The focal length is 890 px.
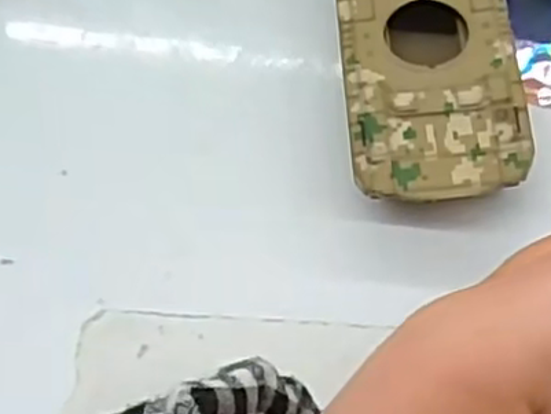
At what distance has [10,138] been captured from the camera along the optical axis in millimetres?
287

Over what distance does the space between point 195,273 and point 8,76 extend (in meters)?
0.09

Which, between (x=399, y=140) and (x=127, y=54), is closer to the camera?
(x=399, y=140)

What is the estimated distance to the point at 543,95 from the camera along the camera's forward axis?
0.883ft

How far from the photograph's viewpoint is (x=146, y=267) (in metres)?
0.26

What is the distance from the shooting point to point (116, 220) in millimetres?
268

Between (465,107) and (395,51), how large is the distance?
2.8cm

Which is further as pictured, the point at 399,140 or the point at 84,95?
the point at 84,95

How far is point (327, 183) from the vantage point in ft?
0.86

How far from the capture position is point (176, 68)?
29.1 centimetres

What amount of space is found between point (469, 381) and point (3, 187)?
194 mm

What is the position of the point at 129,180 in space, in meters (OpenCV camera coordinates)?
(-0.041, -0.007, 0.275)

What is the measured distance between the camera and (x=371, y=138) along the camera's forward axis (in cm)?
24.3

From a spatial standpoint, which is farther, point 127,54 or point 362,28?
point 127,54

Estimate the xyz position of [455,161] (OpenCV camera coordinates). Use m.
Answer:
(0.048, -0.013, 0.237)

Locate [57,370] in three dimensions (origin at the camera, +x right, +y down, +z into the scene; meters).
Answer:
(-0.056, 0.043, 0.246)

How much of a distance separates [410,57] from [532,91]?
0.146 feet

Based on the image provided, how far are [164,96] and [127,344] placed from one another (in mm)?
81

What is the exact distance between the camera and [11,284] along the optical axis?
0.26 meters

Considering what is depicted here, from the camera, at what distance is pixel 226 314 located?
0.809 feet
